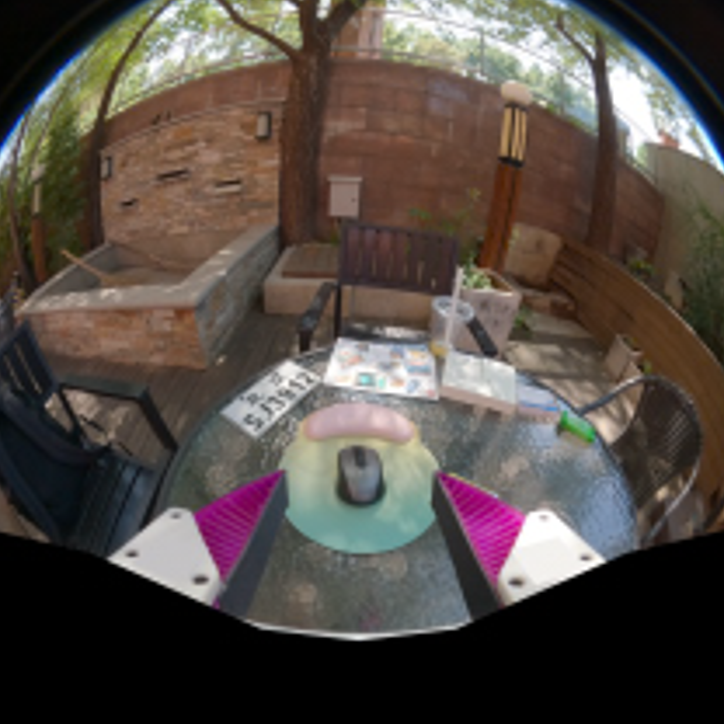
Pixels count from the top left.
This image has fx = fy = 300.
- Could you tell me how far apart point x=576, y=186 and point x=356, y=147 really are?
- 279.6 centimeters
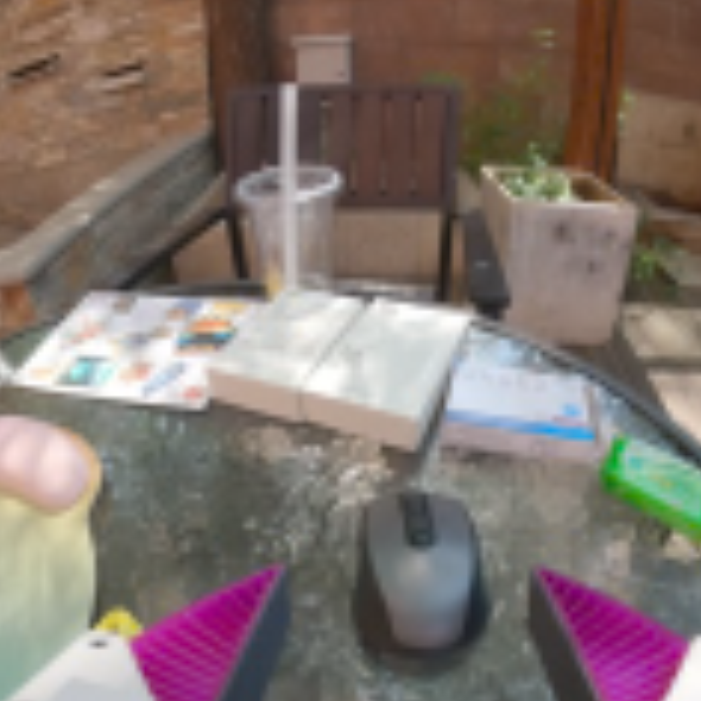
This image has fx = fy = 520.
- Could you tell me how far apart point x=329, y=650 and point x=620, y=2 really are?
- 218.3 centimeters
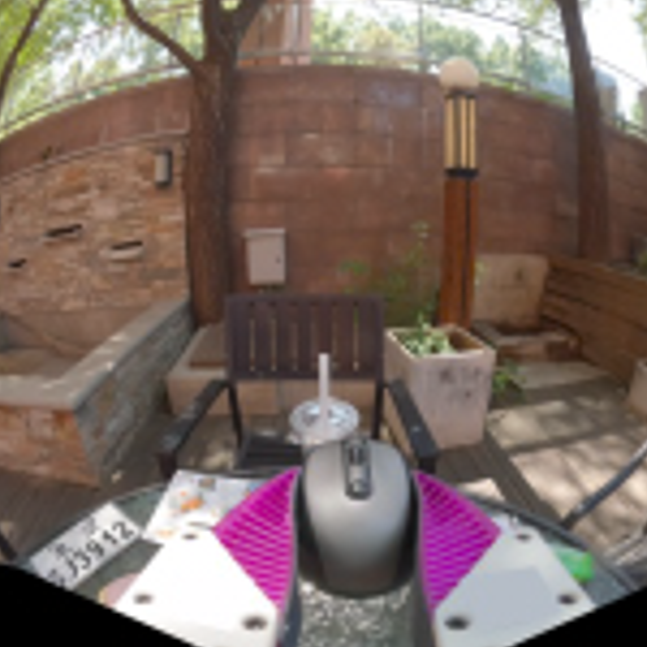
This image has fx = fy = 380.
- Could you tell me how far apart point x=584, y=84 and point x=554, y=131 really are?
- 75.6 centimeters
